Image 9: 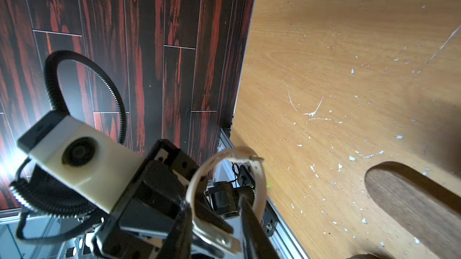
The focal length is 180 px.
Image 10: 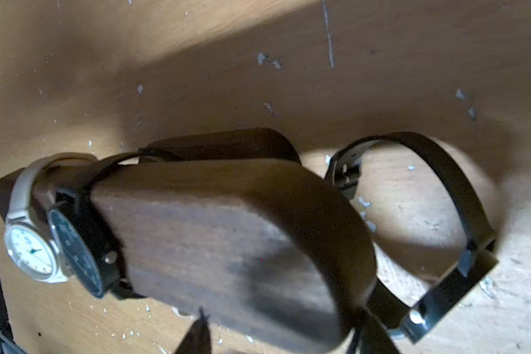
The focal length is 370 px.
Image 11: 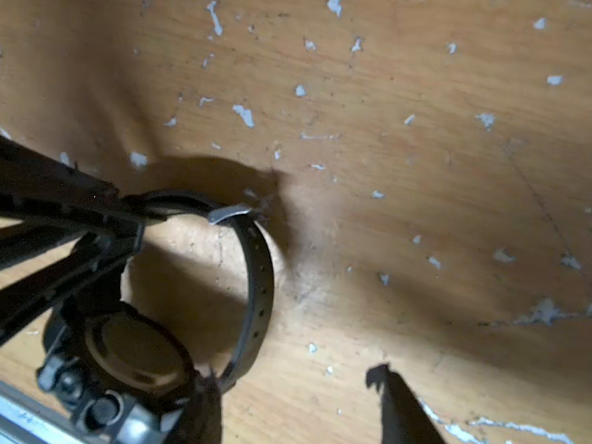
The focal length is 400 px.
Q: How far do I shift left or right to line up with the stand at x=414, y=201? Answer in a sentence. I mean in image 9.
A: The left/right gap between the gripper fingers and the stand at x=414, y=201 measures 0.179 meters to the right.
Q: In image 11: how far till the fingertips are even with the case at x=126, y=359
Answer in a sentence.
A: The approach-axis offset between the TCP and the case at x=126, y=359 is 0.030 meters.
